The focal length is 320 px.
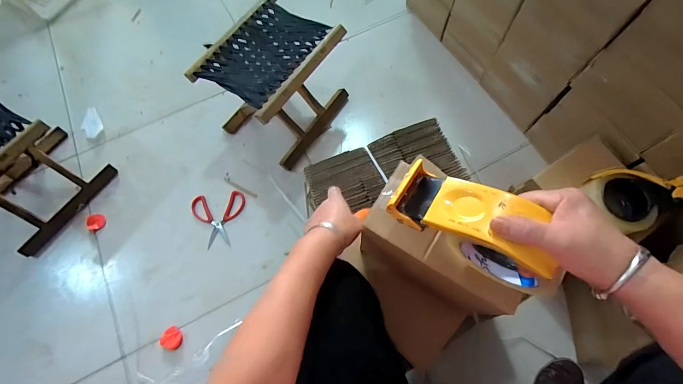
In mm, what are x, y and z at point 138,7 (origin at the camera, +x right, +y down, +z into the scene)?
(-815, -741, 1261)

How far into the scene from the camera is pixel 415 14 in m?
1.150

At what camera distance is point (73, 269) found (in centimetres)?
84.3

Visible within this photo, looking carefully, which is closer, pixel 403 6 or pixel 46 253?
pixel 46 253

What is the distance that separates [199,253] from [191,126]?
0.418 meters

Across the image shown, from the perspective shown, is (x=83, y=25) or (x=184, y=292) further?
(x=83, y=25)

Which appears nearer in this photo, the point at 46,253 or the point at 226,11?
the point at 46,253

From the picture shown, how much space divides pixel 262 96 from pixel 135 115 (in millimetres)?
586

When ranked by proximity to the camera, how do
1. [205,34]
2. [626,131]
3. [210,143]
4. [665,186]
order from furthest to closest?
1. [205,34]
2. [210,143]
3. [626,131]
4. [665,186]

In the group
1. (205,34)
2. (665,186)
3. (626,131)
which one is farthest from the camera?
(205,34)

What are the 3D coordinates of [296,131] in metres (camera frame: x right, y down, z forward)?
(-0.131, -0.176, 0.920)

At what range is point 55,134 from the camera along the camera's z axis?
1002mm

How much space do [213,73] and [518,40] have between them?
773 millimetres

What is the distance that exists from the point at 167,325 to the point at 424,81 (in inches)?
39.86

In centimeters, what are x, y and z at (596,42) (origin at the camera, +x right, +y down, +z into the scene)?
(52.3, -30.9, 66.6)

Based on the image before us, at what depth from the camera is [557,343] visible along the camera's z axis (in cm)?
74.4

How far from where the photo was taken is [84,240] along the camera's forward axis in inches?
34.41

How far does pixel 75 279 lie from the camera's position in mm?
843

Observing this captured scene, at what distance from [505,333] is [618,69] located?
0.605m

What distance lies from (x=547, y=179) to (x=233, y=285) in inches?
29.48

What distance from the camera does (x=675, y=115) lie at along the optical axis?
1.972 feet

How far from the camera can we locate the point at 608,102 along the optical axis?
0.696m

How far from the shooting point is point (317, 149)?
3.111 ft
